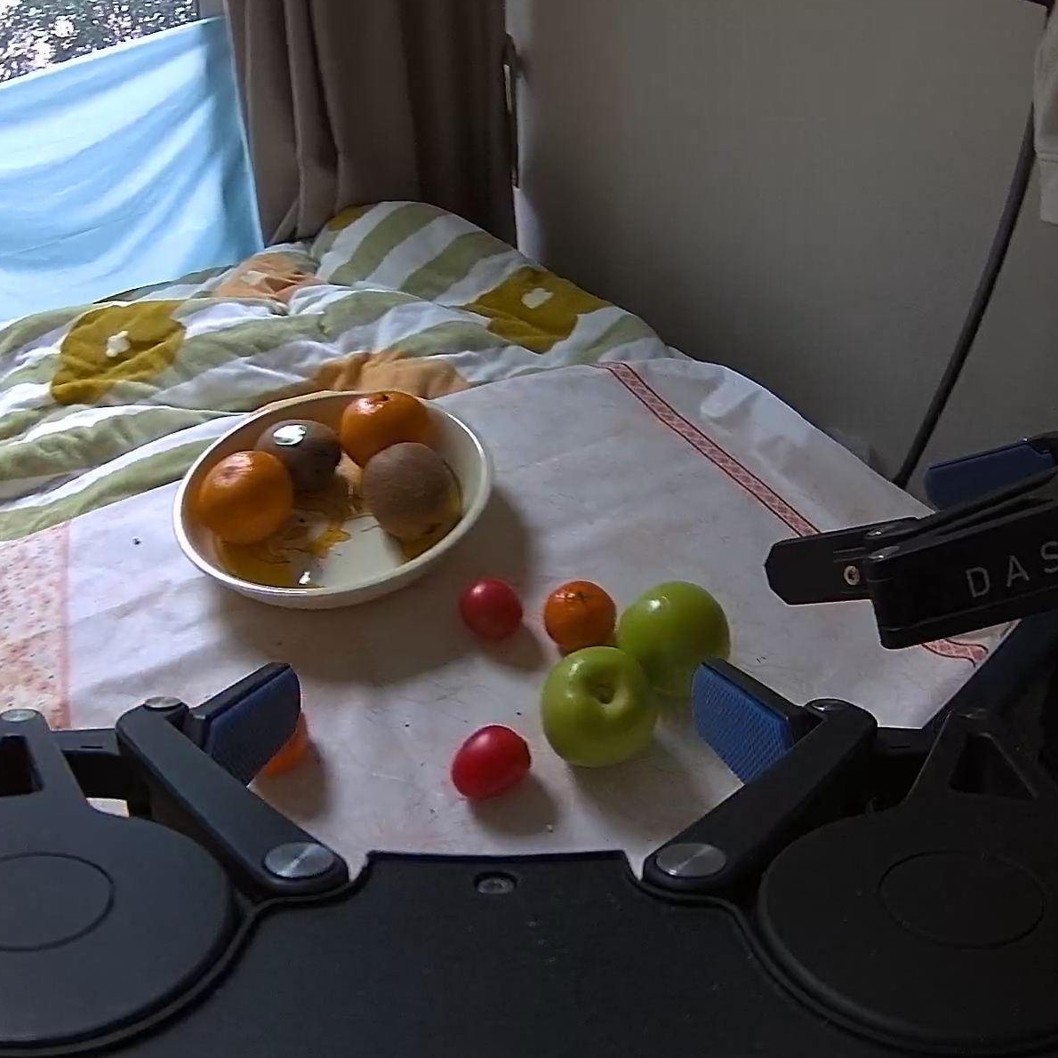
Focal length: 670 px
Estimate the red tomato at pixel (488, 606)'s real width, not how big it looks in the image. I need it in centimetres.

3.2

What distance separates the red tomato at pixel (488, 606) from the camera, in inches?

13.3

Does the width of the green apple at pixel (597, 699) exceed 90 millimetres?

No

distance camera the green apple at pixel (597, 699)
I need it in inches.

10.6

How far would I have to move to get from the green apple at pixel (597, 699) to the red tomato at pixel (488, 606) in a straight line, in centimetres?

8.7

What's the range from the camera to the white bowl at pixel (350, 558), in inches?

15.2

